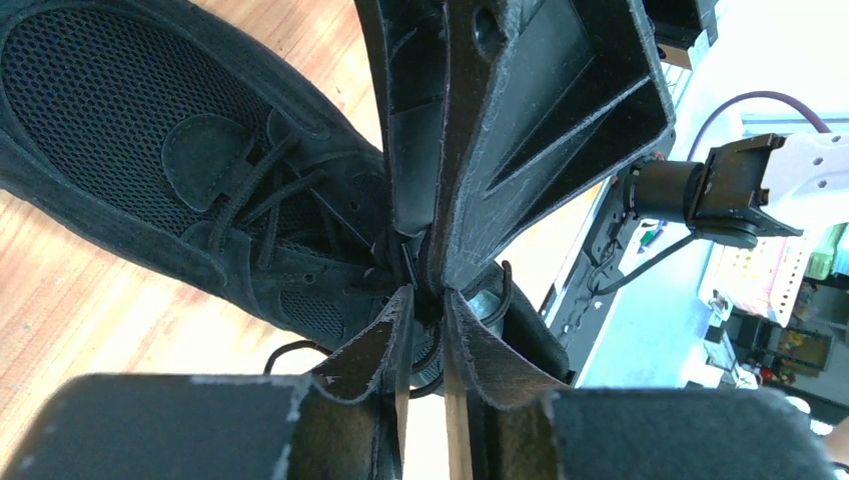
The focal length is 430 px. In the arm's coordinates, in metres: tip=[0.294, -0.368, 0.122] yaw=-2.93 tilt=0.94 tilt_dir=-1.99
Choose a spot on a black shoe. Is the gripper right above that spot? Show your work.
Black shoe: pixel (184, 152)
Where the gripper would land: (298, 246)
Error right in the picture ≈ -0.065 m
Error up in the picture ≈ 0.047 m
Picture right, in the arm's axes = (cos(yaw), sin(yaw)) = (cos(-2.93), sin(-2.93)) = (-0.978, -0.210)
Picture up, in the arm's axes = (-sin(yaw), cos(yaw)) = (0.210, -0.978)
Move = error right · picture right + error up · picture up = -0.065 · (-0.978, -0.210) + 0.047 · (0.210, -0.978) = (0.073, -0.032) m
Goal = tip + move = (0.294, -0.368) + (0.073, -0.032) = (0.367, -0.400) m
Distance to move = √(0.073² + (-0.032)²) = 0.080 m
Lined up (within 0.02 m)? 0.080 ≥ 0.02, so no
